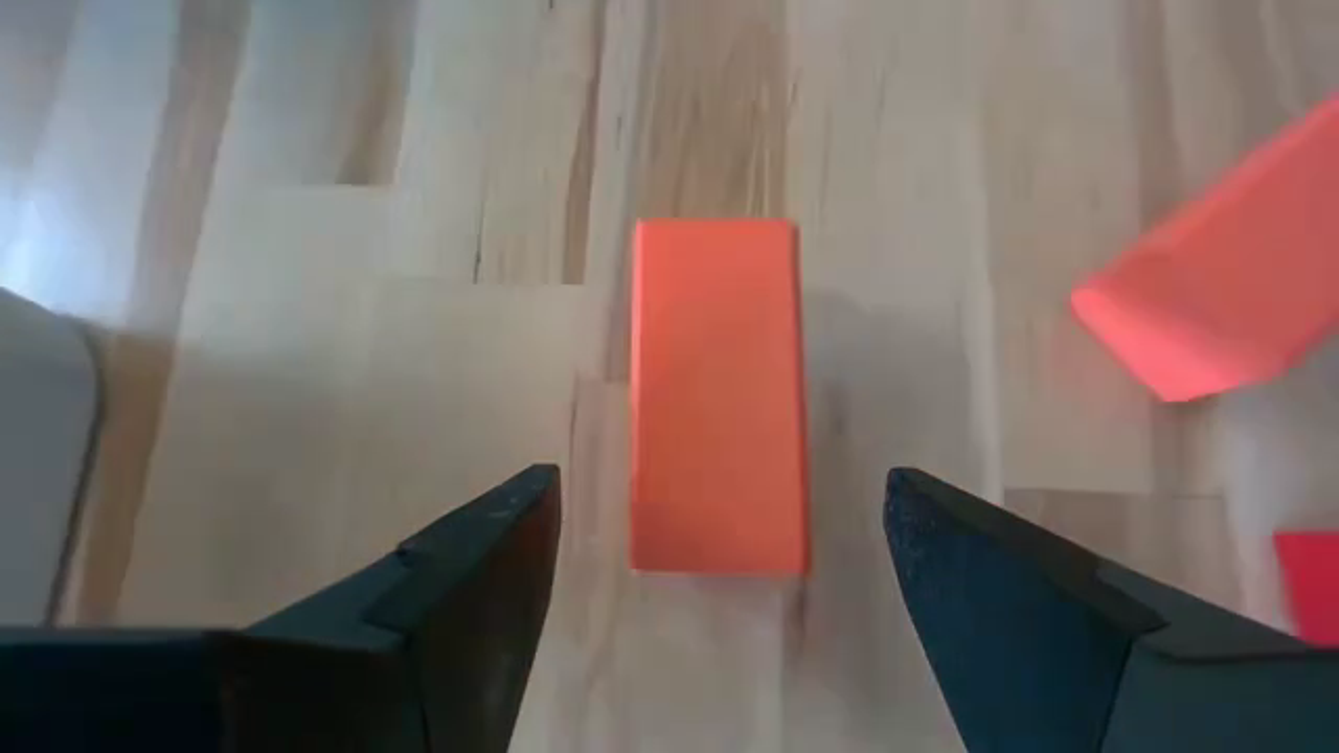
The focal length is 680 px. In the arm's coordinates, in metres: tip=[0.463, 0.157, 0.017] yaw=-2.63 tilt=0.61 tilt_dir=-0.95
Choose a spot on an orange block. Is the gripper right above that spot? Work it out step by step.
Orange block: at (718, 515)
Where the gripper would land: (736, 501)
Offset right in the picture ≈ -0.004 m
Offset up in the picture ≈ -0.003 m
Picture right, in the arm's axes = (cos(yaw), sin(yaw)) = (cos(-2.63), sin(-2.63)) = (-0.872, -0.490)
Picture up, in the arm's axes = (-sin(yaw), cos(yaw)) = (0.490, -0.872)
Move = offset right · picture right + offset up · picture up = -0.004 · (-0.872, -0.490) + (-0.003) · (0.490, -0.872) = (0.002, 0.005) m
New position = tip + move = (0.463, 0.157) + (0.002, 0.005) = (0.465, 0.162) m
Length of the move = √(0.002² + 0.005²) = 0.005 m
Lined up (within 0.02 m)? 0.005 < 0.02, so yes
